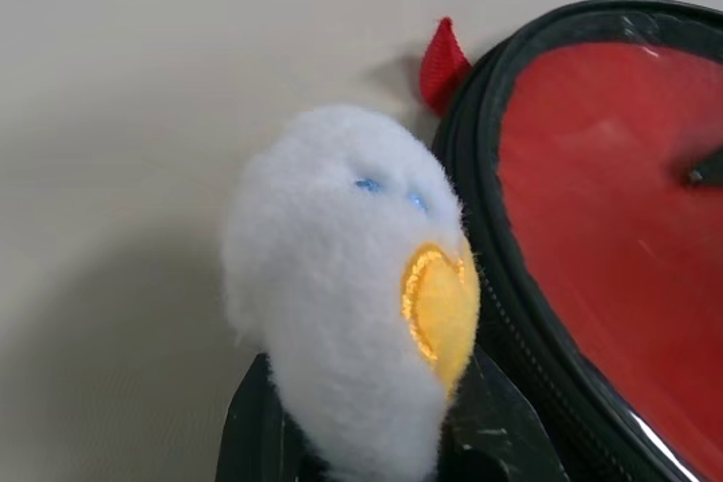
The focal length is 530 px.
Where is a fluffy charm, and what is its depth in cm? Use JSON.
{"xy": [350, 278], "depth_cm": 5.6}
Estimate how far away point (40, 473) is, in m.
0.094
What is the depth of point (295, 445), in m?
0.064
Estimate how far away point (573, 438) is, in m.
0.098
